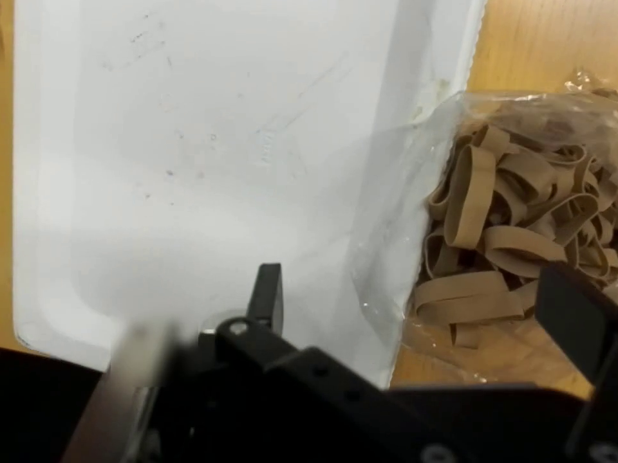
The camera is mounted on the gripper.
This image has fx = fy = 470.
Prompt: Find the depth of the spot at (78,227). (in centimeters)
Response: Approximately 32.4 centimeters.

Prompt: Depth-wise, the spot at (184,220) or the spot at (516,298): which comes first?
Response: The spot at (516,298).

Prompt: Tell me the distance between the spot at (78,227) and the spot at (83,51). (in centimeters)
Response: Approximately 11.3 centimeters.

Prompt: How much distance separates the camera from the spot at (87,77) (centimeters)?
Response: Approximately 30.0 centimeters.

